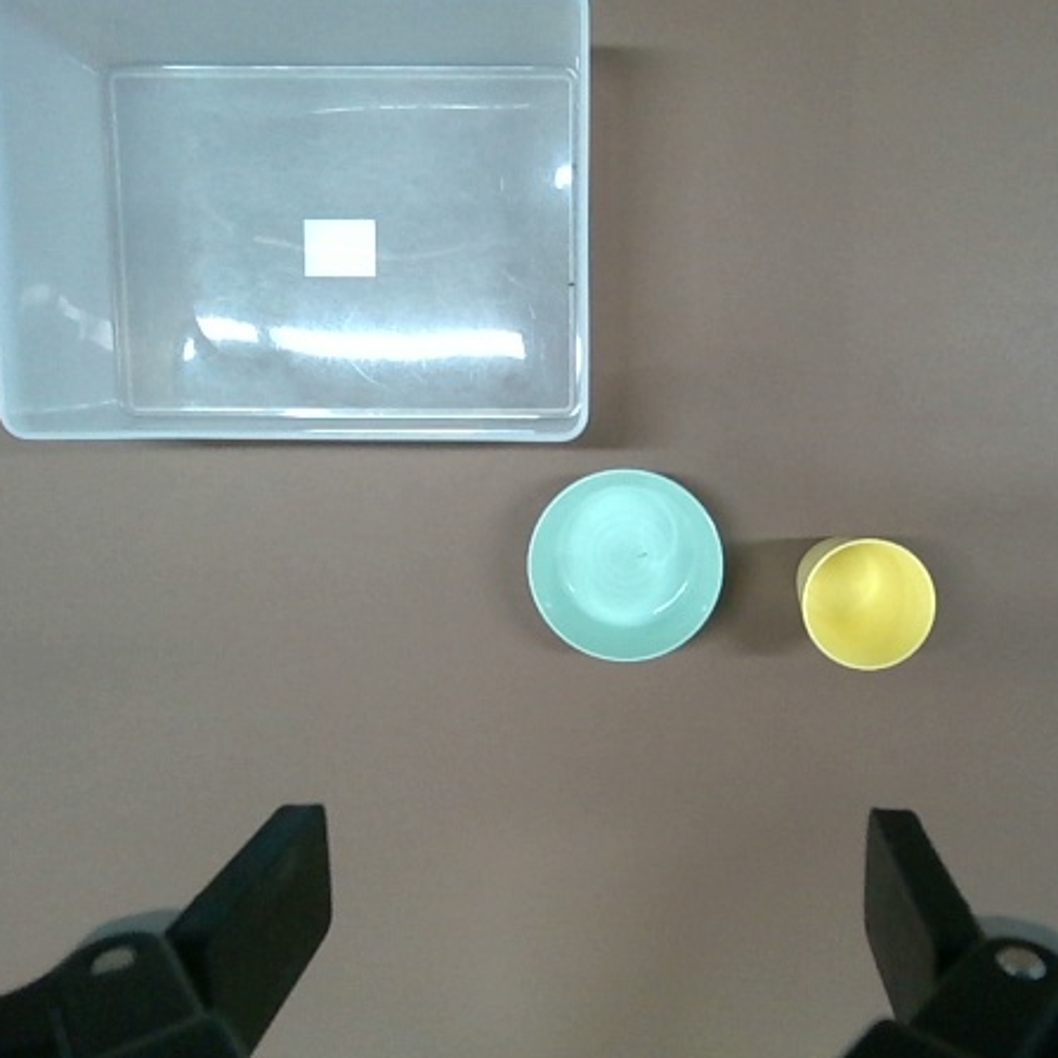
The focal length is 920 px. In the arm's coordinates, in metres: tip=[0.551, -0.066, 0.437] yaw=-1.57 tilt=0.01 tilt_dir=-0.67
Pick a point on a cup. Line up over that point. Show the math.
Cup: pixel (867, 605)
Where the gripper would land: (634, 561)
Error right in the image ~ 0.143 m
Error up in the image ~ -0.026 m
Image right, in the arm's axes = (cos(yaw), sin(yaw)) = (cos(-1.57), sin(-1.57)) = (0.001, -1.000)
Image up, in the arm's axes = (-sin(yaw), cos(yaw)) = (1.000, 0.001)
Move = error right * image right + error up * image up = 0.143 * (0.001, -1.000) + (-0.026) * (1.000, 0.001) = (-0.026, -0.143) m
New position = tip + move = (0.551, -0.066) + (-0.026, -0.143) = (0.525, -0.209) m
Length of the move = sqrt((-0.026)**2 + (-0.143)**2) = 0.145 m
Lined up before the move (within 0.02 m)? 0.145 >= 0.02, so no
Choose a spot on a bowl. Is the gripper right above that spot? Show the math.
Bowl: pixel (624, 565)
Where the gripper would land: (634, 561)
Error right in the image ~ -0.007 m
Error up in the image ~ -0.003 m
Image right, in the arm's axes = (cos(yaw), sin(yaw)) = (cos(-1.57), sin(-1.57)) = (0.001, -1.000)
Image up, in the arm's axes = (-sin(yaw), cos(yaw)) = (1.000, 0.001)
Move = error right * image right + error up * image up = -0.007 * (0.001, -1.000) + (-0.003) * (1.000, 0.001) = (-0.003, 0.007) m
New position = tip + move = (0.551, -0.066) + (-0.003, 0.007) = (0.548, -0.059) m
Length of the move = sqrt((-0.003)**2 + 0.007**2) = 0.008 m
Lined up (within 0.02 m)? 0.008 < 0.02, so yes
